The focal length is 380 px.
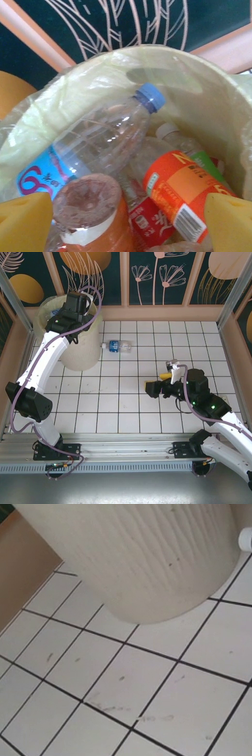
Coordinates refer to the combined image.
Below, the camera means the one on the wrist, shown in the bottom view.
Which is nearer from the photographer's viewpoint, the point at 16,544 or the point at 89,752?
the point at 89,752

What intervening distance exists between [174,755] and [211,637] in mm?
153

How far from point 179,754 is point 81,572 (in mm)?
247

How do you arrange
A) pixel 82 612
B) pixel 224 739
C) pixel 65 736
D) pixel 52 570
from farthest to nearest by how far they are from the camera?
1. pixel 52 570
2. pixel 82 612
3. pixel 65 736
4. pixel 224 739

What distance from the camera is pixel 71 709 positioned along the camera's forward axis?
50.2cm

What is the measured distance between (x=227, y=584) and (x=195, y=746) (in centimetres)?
23.0

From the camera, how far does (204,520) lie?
0.433 metres

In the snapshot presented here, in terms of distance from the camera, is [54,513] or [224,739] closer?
[224,739]

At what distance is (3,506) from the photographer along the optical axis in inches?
31.04

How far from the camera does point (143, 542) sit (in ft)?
1.391

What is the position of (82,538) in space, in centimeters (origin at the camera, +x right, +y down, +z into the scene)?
(-4.7, -9.9, 43.5)

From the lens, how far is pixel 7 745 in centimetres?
52.1

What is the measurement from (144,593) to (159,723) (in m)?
0.163

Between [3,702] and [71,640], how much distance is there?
14.1 centimetres

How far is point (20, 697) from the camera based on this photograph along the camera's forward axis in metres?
0.576

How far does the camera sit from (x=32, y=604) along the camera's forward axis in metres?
0.748

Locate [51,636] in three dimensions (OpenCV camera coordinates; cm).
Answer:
(-12.1, 1.2, 64.1)

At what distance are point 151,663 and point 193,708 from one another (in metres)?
0.097

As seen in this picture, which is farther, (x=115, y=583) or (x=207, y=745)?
(x=115, y=583)

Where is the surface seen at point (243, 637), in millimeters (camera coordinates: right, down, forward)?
(135, 8, 433)

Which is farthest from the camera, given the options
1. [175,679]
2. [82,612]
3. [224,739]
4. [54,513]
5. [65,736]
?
[82,612]

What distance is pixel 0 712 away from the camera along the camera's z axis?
578 millimetres

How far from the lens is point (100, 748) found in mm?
434
